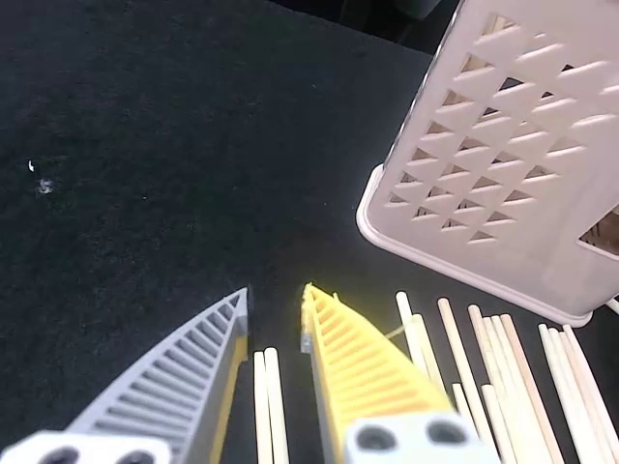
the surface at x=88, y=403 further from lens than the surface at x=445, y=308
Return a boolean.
false
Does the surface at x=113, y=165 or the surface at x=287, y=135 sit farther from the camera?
surface at x=287, y=135
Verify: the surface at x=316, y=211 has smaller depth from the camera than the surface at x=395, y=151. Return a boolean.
false
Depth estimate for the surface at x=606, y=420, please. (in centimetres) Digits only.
20.7
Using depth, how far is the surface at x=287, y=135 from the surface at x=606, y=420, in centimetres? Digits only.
22.7
